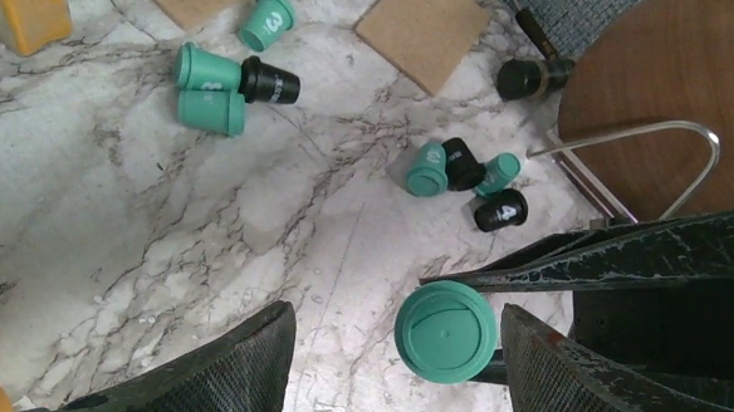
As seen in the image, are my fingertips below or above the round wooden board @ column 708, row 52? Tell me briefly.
In the image, the fingertips are below the round wooden board @ column 708, row 52.

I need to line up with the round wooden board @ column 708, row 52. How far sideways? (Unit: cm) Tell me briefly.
It's 24.4cm right.

